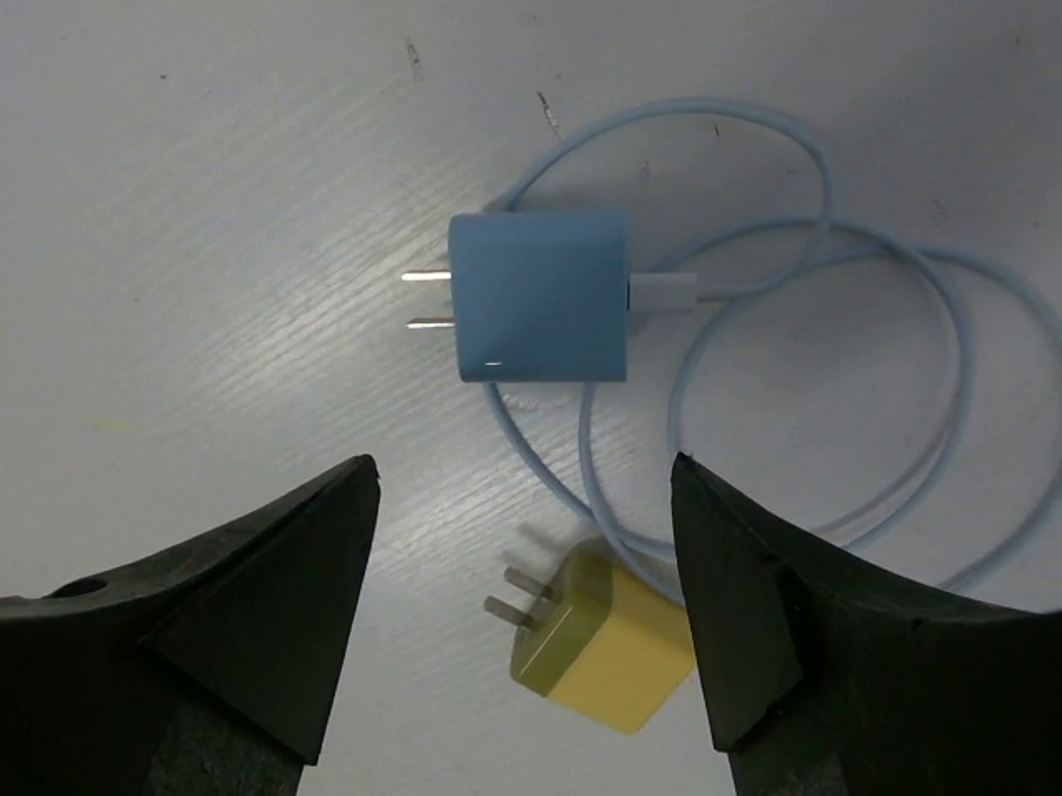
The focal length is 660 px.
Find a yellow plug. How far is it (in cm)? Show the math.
Position in the image: (603, 639)
Edges: (544, 697), (634, 576)
Apparent size = sqrt((634 - 544)^2 + (697 - 576)^2) = 151 px
True size ≈ 4.5 cm
Depth = focal length * true size / apparent size = 660 * 4.5 / 151 = 19.7 cm
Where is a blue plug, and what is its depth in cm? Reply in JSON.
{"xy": [541, 296], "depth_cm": 15.1}
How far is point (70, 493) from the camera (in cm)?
22.3
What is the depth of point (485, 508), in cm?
20.6
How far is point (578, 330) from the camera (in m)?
0.153
